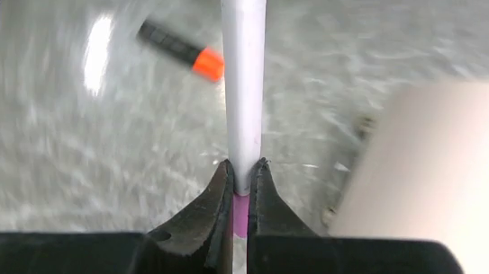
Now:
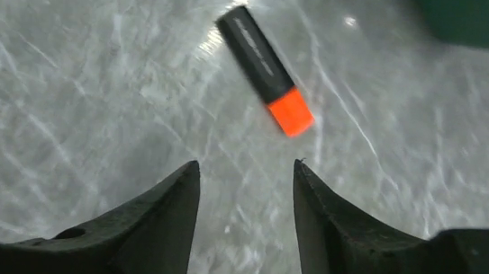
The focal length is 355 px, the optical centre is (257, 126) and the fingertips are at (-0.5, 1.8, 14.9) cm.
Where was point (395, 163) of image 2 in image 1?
[314, 67]
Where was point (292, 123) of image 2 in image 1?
[213, 73]
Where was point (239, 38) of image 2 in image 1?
[153, 38]
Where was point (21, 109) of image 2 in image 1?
[55, 137]
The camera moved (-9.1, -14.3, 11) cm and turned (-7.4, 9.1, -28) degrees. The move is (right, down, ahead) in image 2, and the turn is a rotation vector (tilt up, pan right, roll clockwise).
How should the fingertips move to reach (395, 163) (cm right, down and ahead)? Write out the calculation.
Match in image 1: (314, 67)
Lens distortion: small
Without the rotation = (314, 67) rotated by (7.4, -9.1, 28) degrees = (292, 43)
Parallax in y = 43 − 163 = -120 px
Pixels from centre = 43 − 126 = -83 px
Depth = (focal length × move down − pixels from centre × move ahead) ÷ parallax = (355 × (-14.3) − (-83) × 11) ÷ (-120) = (-5076.5 − (-913)) ÷ (-120) = -4163.5 ÷ (-120) = 34.7 cm
Right of the camera ≈ 13.7 cm
Down from the camera ≈ 3.7 cm
From the fingertips = (right, down, depth) − fingertips = (13.7, 3.7, 34.7) − (-0.5, 1.8, 14.9) = (14.2, 1.9, 19.8) cm
Between the fingers? no
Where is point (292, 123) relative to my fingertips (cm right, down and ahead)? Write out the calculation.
Match in image 1: (213, 73)
Lens distortion: small
Without the rotation = (213, 73) rotated by (7.4, -9.1, 28) degrees = (198, -5)
Parallax in y = -5 − 123 = -128 px
Pixels from centre = -5 − 126 = -131 px
Depth = (focal length × move down − pixels from centre × move ahead) ÷ parallax = (355 × (-14.3) − (-131) × 11) ÷ (-128) = (-5076.5 − (-1441)) ÷ (-128) = -3635.5 ÷ (-128) = 28.4 cm
Right of the camera = (x − centre x) × depth ÷ focal length = (292 − 257) × 28.4 ÷ 355 = 2.8 cm
Down from the camera = (y − centre y) × depth ÷ focal length = (123 − 126) × 28.4 ÷ 355 = -0.2 cm
From the fingertips = (right, down, depth) − fingertips = (2.8, -0.2, 28.4) − (-0.5, 1.8, 14.9) = (3.3, -2.0, 13.5) cm
Between the fingers? no
